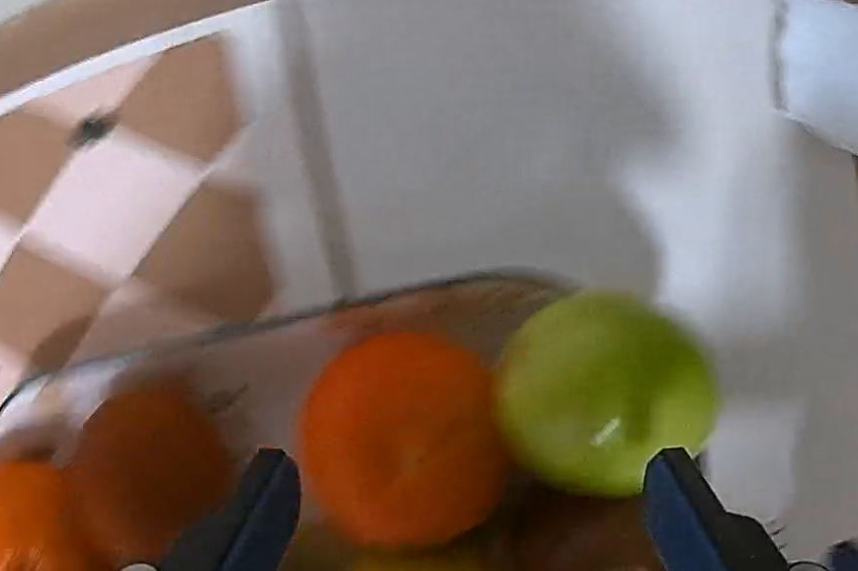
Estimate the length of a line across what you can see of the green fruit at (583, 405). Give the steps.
True size ≈ 5.5 cm
Edges: (515, 455), (685, 332)
Size in the image = √((685 − 515)² + (455 − 332)²) = 210 px
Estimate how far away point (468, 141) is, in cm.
21.4
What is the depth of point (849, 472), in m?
0.243
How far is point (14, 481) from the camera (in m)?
0.153
